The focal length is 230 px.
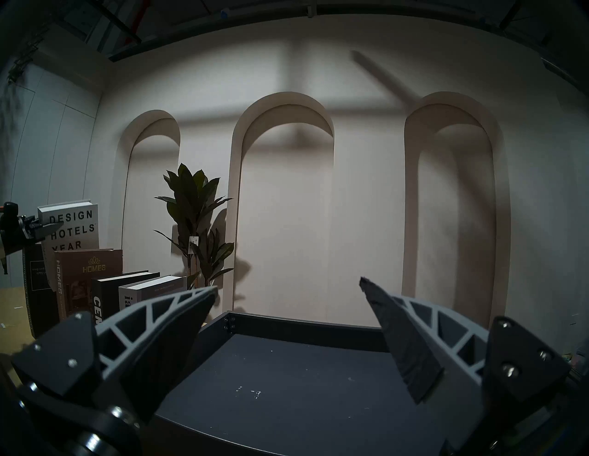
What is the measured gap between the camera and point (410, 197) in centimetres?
164.3

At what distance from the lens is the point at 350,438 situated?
0.24 m

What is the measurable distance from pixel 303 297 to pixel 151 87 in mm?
2425

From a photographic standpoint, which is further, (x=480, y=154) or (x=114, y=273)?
(x=480, y=154)

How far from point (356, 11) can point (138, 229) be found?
2.86 meters

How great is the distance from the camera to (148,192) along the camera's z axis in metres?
2.07

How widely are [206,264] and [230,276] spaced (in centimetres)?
28.5

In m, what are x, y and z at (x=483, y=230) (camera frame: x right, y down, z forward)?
(1.456, 0.010, 1.520)

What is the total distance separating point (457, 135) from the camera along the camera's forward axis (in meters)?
1.58

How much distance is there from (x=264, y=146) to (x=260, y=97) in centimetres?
38.8

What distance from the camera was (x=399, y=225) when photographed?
146.9cm

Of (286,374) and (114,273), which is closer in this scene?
(286,374)

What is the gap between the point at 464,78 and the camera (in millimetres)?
1407

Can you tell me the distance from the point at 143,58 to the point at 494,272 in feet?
12.58

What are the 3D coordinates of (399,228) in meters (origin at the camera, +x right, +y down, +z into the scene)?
(0.728, -0.002, 1.468)

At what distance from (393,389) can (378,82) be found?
1.87m

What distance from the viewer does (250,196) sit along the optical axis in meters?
1.89

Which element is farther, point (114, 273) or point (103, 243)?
point (103, 243)

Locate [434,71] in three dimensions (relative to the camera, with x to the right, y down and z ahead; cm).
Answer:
(108.8, -120.0, 145.6)

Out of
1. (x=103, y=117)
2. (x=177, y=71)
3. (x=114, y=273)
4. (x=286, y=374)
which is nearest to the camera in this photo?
(x=286, y=374)

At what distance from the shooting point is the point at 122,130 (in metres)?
1.95

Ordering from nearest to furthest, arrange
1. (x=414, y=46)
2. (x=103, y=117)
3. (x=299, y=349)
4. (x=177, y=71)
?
1. (x=299, y=349)
2. (x=414, y=46)
3. (x=177, y=71)
4. (x=103, y=117)

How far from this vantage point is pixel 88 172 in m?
2.00
